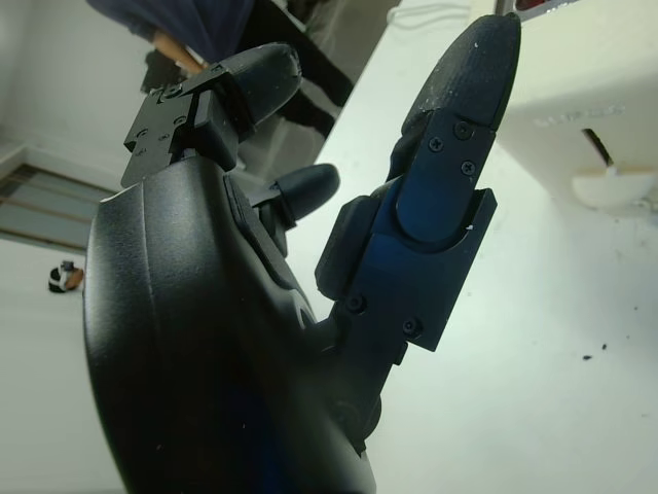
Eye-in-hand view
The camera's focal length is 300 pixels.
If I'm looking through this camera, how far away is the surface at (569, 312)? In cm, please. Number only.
23.9

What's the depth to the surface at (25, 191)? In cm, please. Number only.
284.5

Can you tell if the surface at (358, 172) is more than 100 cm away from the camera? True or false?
False

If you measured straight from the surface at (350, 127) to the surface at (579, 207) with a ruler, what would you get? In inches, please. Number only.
14.7

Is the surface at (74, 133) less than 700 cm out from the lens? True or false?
True

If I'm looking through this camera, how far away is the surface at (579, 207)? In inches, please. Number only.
9.9

